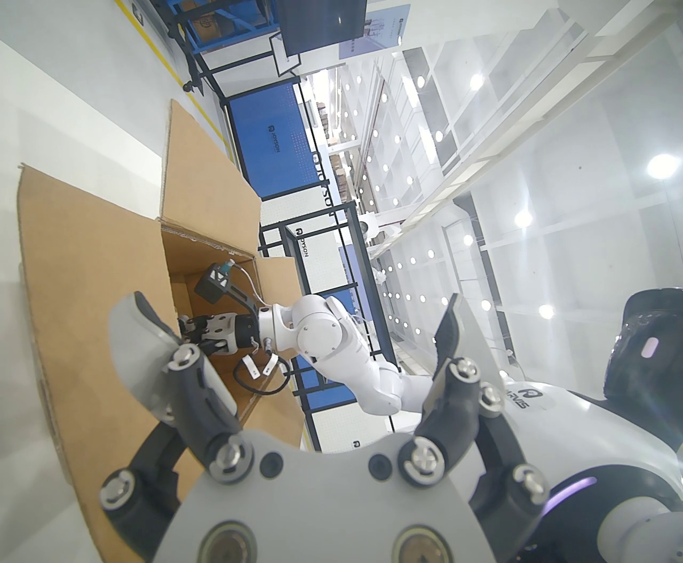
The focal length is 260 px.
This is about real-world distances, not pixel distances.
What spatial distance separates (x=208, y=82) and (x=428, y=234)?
16.579ft

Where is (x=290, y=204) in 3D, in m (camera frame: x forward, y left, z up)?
(3.442, 0.483, 1.105)

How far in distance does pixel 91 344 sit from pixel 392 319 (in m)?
6.812

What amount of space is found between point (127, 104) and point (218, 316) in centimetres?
182.3

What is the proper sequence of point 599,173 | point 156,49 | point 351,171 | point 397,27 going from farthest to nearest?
point 351,171, point 599,173, point 397,27, point 156,49

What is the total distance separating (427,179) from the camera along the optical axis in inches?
205.54

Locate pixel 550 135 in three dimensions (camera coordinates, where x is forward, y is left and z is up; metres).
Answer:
(3.589, -3.378, 2.271)

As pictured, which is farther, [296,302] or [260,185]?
[260,185]

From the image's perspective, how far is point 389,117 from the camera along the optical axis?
17.601ft

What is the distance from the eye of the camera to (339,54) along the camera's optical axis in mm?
2906

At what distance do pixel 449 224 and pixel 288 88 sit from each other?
3.999 meters

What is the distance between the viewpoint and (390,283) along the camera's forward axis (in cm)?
661.6

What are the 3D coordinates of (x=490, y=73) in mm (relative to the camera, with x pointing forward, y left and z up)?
(3715, -2552, 3311)

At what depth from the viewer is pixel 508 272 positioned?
4.507 m

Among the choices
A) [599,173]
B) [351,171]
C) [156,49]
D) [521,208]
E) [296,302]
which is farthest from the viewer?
[351,171]

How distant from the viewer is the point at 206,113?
2.739 m

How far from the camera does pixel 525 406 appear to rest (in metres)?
0.379

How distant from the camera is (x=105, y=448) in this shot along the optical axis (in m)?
0.126

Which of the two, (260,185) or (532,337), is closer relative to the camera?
(260,185)

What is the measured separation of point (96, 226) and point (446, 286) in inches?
248.85

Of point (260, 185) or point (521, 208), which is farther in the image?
point (521, 208)

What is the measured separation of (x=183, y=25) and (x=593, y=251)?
18.530 feet

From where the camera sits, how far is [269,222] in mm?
3457
